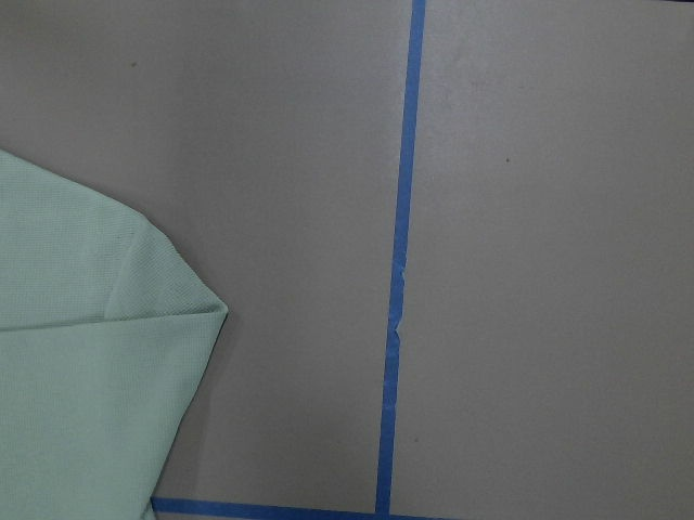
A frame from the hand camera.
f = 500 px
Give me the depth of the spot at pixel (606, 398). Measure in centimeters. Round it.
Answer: 36 cm
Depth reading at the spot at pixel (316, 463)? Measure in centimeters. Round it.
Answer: 36 cm
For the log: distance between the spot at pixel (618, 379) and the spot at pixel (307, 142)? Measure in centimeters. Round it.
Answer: 29 cm
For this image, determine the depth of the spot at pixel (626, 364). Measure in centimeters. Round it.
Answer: 36 cm
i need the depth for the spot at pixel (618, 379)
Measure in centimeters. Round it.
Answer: 36 cm
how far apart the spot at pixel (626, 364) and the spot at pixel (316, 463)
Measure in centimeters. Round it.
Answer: 23 cm
